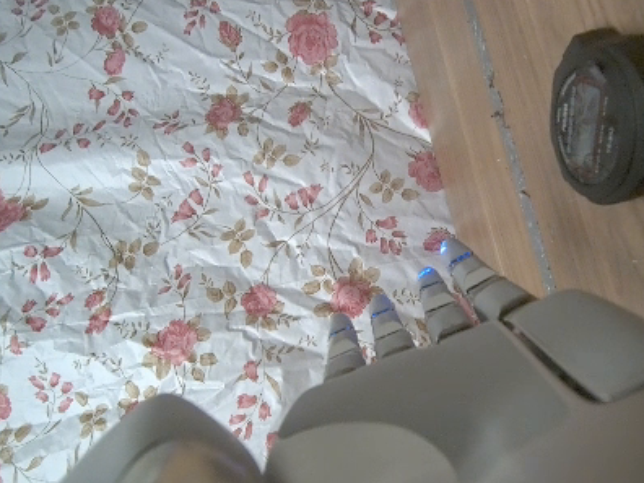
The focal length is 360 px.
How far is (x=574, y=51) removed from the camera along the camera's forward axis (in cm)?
13.7

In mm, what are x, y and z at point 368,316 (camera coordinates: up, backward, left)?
(-94, -490, -66)

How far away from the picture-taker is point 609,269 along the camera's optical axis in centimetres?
16.5

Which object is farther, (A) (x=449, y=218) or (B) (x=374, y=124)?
(B) (x=374, y=124)

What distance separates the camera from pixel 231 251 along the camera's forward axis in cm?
56.0

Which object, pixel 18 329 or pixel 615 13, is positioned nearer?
pixel 615 13

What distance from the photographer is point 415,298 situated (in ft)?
1.615

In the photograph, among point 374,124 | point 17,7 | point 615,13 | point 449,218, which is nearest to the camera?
point 615,13

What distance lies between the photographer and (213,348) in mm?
514

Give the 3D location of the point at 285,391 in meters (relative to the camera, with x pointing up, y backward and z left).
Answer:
(-0.180, -0.482, 0.044)

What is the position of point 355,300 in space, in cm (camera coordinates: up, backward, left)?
(-7.5, -49.8, -4.9)

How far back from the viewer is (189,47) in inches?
25.42

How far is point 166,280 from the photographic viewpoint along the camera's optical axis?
0.563 meters

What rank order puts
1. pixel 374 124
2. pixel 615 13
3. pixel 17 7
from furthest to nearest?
pixel 17 7 → pixel 374 124 → pixel 615 13

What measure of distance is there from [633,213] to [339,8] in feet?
1.904

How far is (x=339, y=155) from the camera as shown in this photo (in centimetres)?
55.6

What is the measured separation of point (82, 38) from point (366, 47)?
457mm

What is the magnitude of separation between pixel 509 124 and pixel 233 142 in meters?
0.437

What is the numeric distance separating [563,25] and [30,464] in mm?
731

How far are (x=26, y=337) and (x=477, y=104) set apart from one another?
0.637 meters

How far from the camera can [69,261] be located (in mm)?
600

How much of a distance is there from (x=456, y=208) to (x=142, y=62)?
1.778 ft
